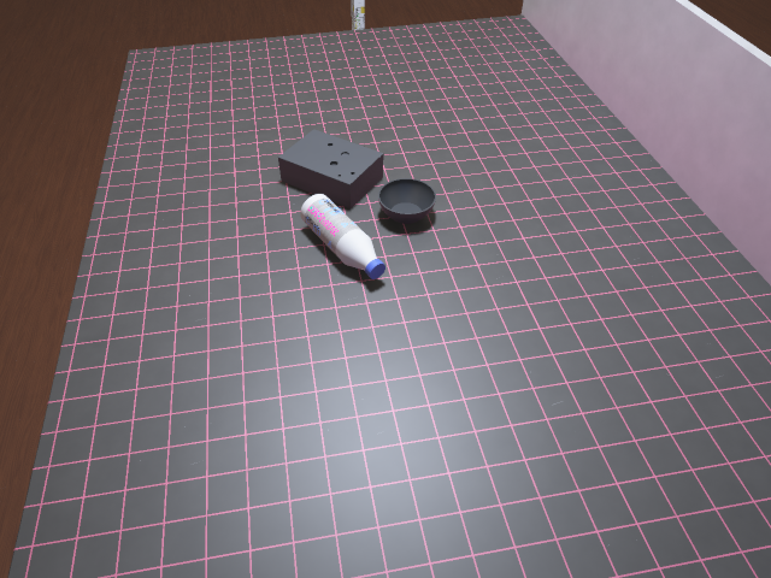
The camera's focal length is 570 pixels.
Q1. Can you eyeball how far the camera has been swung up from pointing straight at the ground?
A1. 43°.

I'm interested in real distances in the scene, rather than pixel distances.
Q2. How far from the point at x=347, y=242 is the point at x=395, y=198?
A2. 7 in.

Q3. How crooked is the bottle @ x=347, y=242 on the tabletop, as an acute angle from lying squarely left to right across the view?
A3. 54°.

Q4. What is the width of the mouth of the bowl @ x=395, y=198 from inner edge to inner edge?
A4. 4 in.

